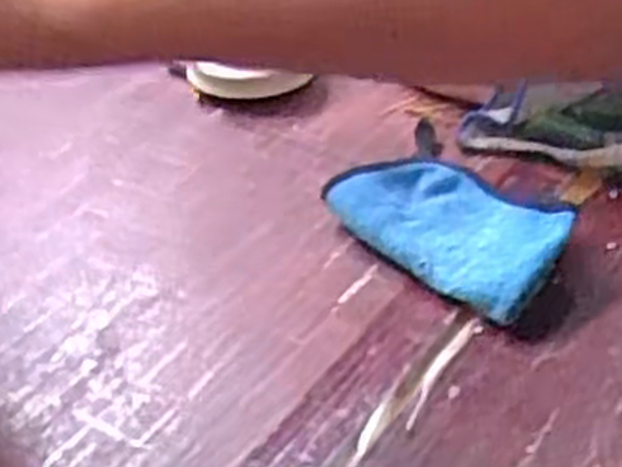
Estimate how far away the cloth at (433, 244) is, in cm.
60.0
